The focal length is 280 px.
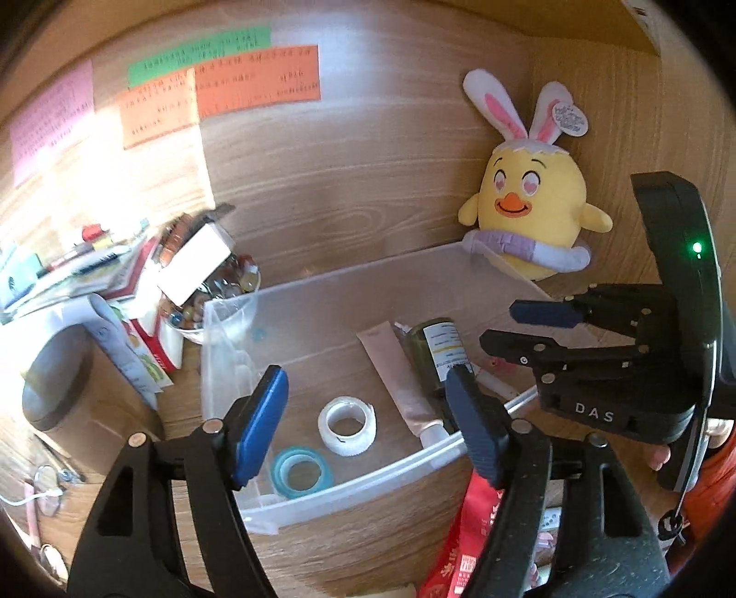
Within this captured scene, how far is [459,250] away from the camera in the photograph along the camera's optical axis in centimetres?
26.7

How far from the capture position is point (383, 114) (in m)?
0.27

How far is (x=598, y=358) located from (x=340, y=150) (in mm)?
295

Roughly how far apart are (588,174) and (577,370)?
322 millimetres

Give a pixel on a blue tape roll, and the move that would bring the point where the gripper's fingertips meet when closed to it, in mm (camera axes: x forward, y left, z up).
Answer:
(299, 469), offset (41, 49, -89)

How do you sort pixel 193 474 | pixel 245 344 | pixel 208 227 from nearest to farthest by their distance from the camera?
pixel 193 474 → pixel 208 227 → pixel 245 344

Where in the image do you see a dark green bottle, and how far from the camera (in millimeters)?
[437,354], 196 millimeters

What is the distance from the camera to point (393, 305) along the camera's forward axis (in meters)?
0.27

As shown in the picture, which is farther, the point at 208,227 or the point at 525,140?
the point at 525,140

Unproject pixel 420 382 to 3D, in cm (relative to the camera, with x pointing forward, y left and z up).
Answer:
(20.8, -4.1, -6.5)

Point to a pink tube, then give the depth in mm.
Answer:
(400,373), 225 mm

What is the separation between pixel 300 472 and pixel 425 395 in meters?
0.11

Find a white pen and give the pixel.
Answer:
(497, 387)

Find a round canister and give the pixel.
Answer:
(55, 377)

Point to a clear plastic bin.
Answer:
(350, 483)

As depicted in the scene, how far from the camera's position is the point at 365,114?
261mm

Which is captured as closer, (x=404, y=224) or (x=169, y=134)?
(x=169, y=134)

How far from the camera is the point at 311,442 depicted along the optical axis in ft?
0.62

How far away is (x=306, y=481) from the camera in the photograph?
0.17 metres

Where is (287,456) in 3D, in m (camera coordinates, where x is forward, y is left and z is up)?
(0.161, 0.053, -0.105)

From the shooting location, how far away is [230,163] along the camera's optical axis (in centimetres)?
23.8

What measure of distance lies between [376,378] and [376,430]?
49 millimetres

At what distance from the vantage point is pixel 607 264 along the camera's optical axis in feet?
0.92
